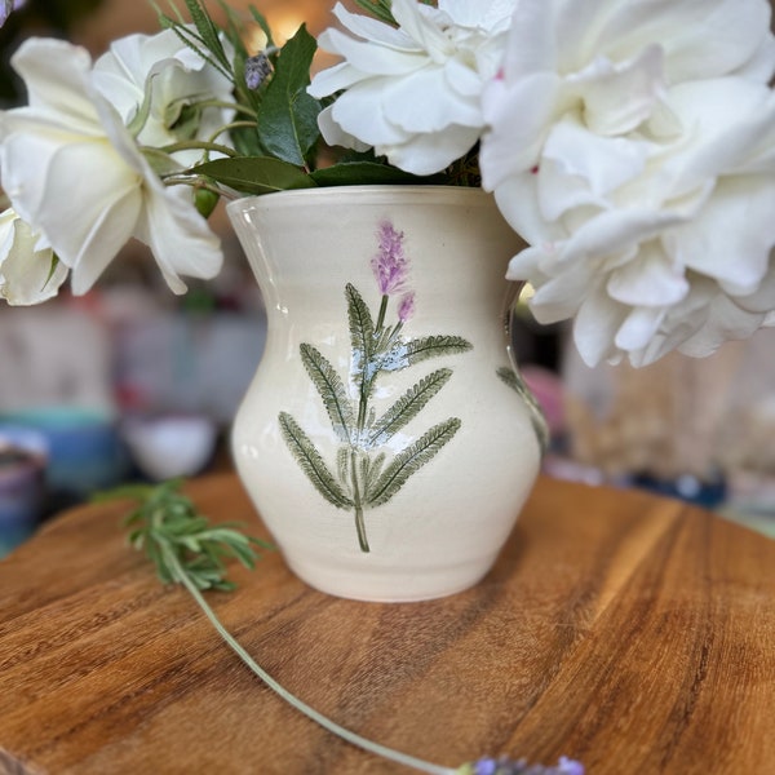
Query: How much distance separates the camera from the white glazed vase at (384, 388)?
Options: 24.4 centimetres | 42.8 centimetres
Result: 42.8 centimetres
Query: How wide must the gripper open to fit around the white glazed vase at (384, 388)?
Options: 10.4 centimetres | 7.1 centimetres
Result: 10.4 centimetres
